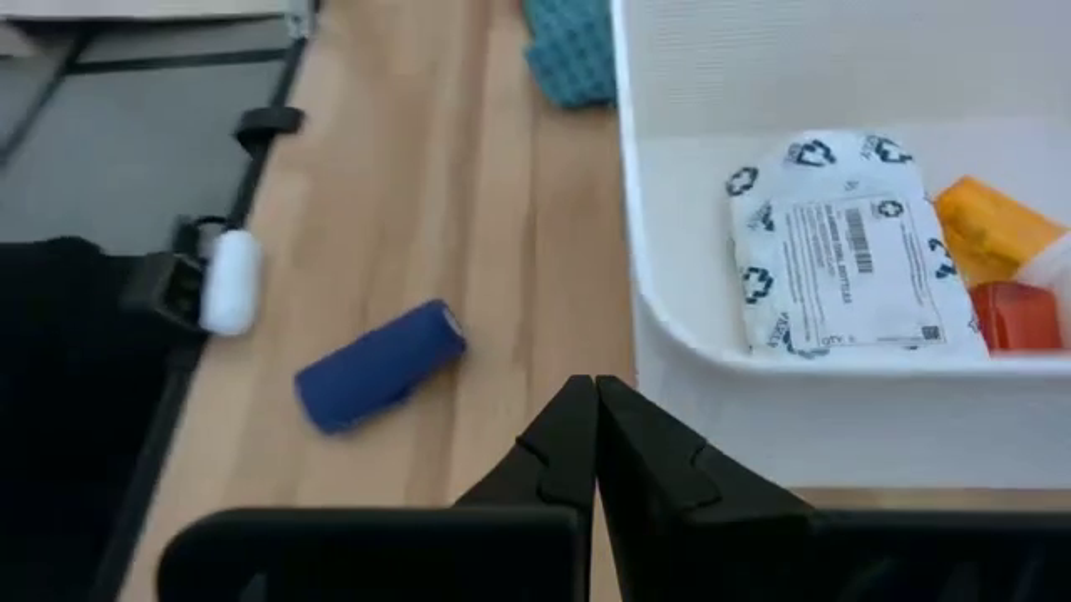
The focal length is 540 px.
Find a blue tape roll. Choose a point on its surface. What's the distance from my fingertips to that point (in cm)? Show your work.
Where the fingertips would meet: pixel (590, 396), depth: about 10.9 cm
Blue tape roll: pixel (362, 378), depth: about 33.2 cm
Forward = object depth - fingertip depth = 33.2 - 10.9 = 22.3 cm
Right of the fingertips: about -11.8 cm
Down from the fingertips: about 2.7 cm
Straight-line distance = sqrt(forward^2 + right^2 + down^2) = sqrt(22.3^2 + (-11.8)^2 + 2.7^2) = 25.4 cm
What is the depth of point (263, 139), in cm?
48.5
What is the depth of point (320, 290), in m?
0.40
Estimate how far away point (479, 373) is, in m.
0.36
